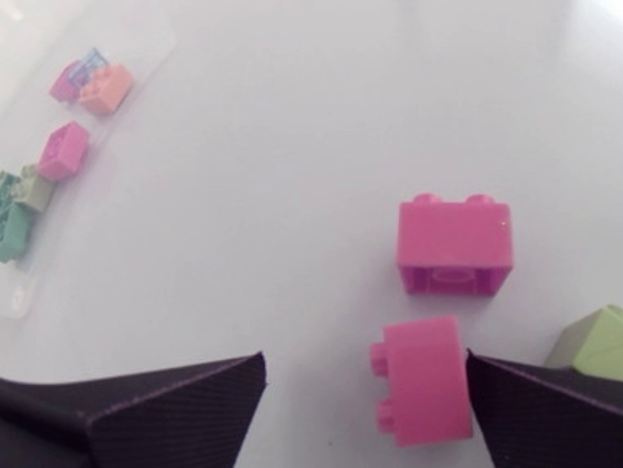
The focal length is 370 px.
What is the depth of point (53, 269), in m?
0.168
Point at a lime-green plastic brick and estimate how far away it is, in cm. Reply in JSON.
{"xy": [602, 349], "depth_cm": 8.0}
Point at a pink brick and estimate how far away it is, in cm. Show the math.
Position in the image: (417, 357)
Edges: (390, 386), (464, 376)
Size in the image = sqrt((464 - 390)^2 + (386 - 376)^2) = 75 px
Actual size: about 1.9 cm
Depth = focal length * actual size / size in the image = 370 * 1.9 / 75 = 9.4 cm
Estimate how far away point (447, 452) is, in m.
0.108
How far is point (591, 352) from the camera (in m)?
0.081
